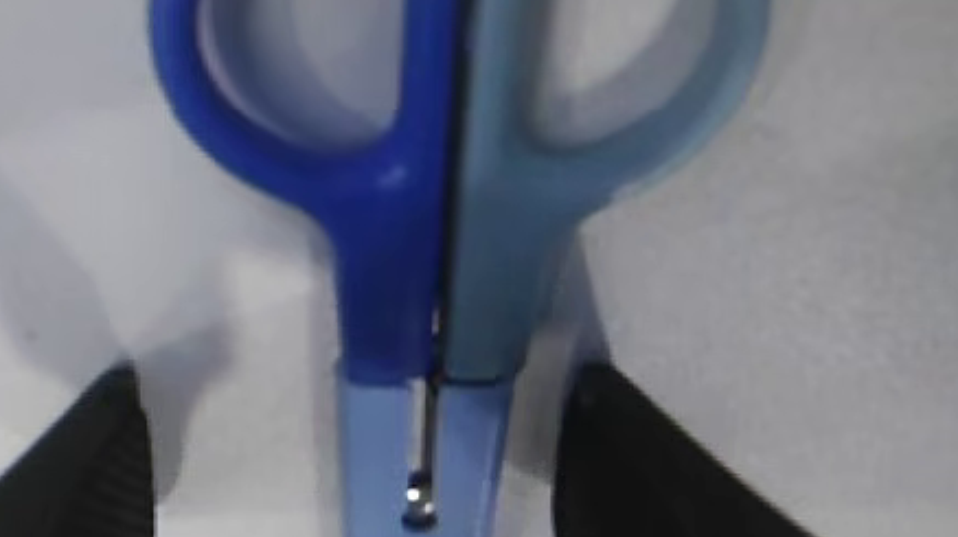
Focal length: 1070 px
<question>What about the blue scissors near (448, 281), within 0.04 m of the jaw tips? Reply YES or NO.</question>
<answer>YES</answer>
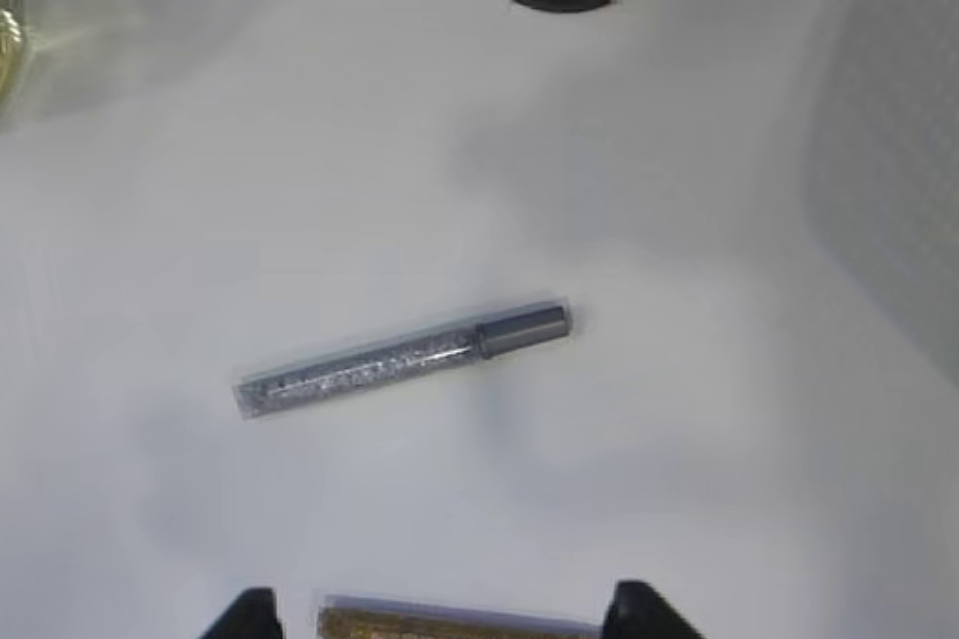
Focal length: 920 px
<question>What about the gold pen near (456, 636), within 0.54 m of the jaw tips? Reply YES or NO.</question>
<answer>YES</answer>
